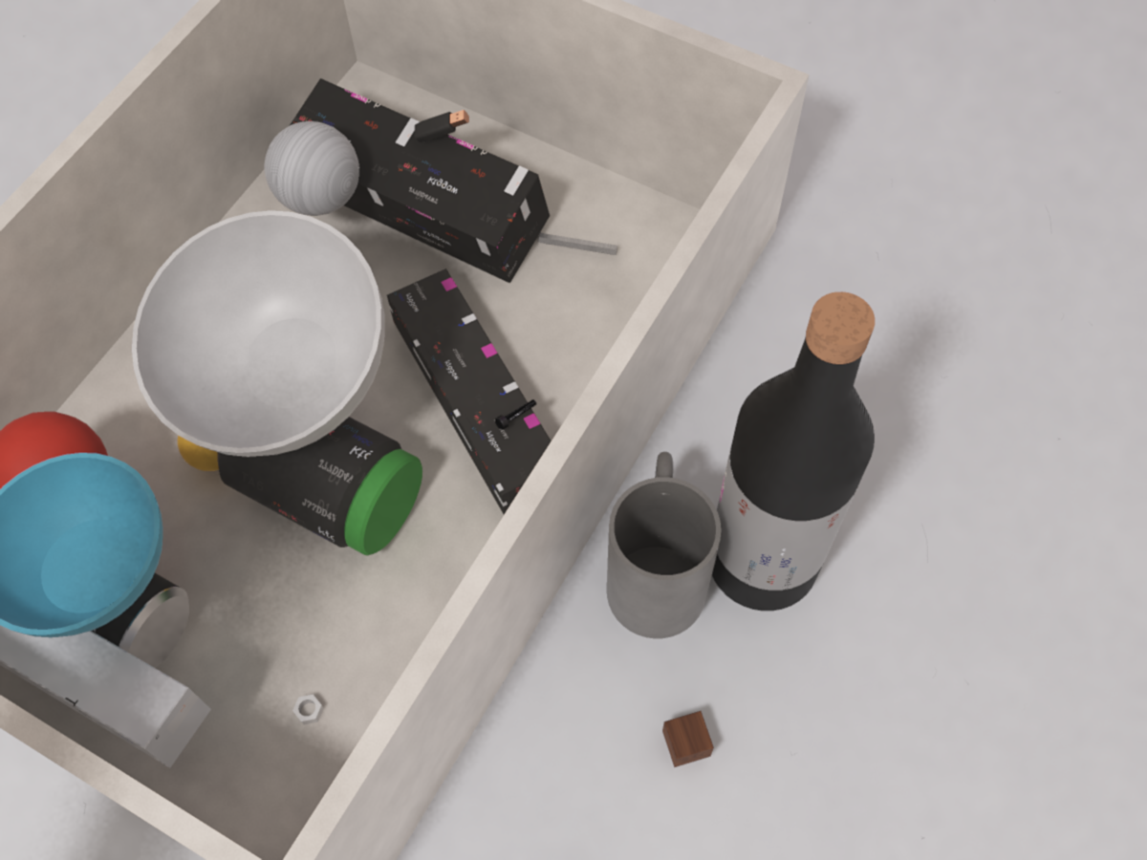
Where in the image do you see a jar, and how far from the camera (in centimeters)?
(335, 485), 79.5 centimeters

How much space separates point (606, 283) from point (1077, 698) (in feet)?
1.45

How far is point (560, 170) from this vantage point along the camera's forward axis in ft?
3.31

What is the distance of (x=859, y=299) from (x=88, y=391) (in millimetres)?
590

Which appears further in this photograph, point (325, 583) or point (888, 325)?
point (888, 325)

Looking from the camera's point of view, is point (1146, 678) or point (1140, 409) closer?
point (1146, 678)

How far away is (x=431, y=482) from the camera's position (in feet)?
2.89

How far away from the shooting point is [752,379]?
36.21 inches

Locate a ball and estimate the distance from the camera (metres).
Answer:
(312,168), 0.867 metres

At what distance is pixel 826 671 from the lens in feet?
2.68

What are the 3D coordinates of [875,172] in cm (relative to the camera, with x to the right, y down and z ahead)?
(24.4, -20.8, 100.9)

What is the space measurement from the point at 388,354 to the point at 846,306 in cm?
43.1

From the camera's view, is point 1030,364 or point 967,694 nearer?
point 967,694

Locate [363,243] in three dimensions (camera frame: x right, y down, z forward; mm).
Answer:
(-164, -146, 977)

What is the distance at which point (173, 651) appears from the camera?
82.4 centimetres

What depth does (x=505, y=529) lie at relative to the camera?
0.68 meters

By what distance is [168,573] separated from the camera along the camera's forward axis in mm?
850

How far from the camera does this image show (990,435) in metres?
0.90

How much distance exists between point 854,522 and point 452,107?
47.9cm
